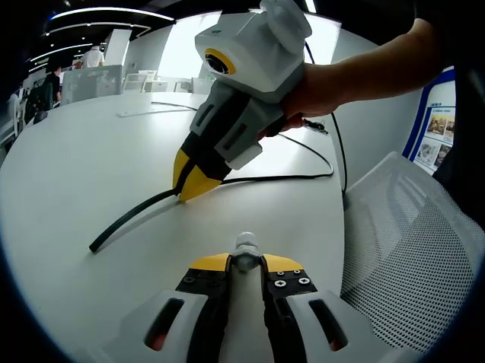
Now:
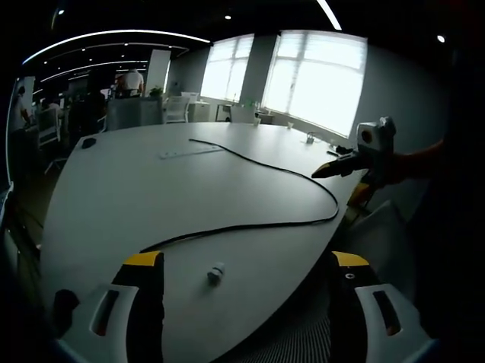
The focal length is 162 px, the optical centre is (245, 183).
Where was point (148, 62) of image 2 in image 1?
[107, 43]
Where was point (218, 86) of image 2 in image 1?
[178, 63]
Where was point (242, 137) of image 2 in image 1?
hidden
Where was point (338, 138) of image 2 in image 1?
hidden
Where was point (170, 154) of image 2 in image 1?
[131, 113]
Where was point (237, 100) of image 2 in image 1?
[196, 77]
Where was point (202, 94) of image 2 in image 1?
[159, 74]
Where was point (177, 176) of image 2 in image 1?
[141, 129]
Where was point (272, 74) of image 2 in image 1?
hidden
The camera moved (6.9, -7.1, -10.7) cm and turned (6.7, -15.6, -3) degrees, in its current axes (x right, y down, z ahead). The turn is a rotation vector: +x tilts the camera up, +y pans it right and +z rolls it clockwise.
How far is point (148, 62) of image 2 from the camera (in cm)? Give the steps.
In image 1: (107, 43)
Lens distortion: too large to triangulate
Depth by eye ≈ 413.9 cm
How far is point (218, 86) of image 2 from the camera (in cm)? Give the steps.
In image 1: (178, 63)
Lens distortion: too large to triangulate
Depth by eye ≈ 395.8 cm
